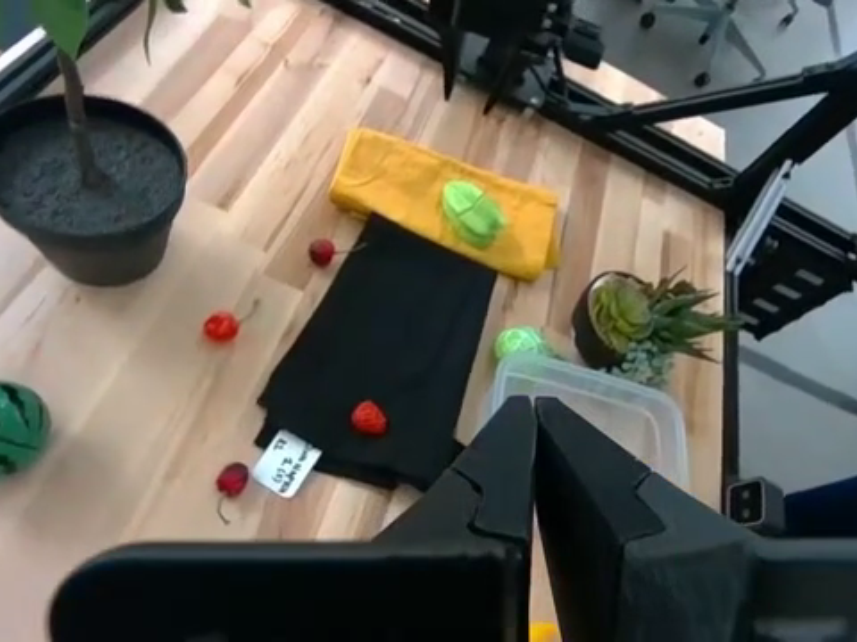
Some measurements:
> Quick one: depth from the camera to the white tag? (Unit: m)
around 0.435 metres
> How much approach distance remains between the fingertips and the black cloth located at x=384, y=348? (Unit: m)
around 0.371 metres
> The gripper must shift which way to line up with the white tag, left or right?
left
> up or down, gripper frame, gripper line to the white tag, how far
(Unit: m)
down 0.191 metres
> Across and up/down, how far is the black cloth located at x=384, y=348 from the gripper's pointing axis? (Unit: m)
left 0.103 metres, down 0.135 metres
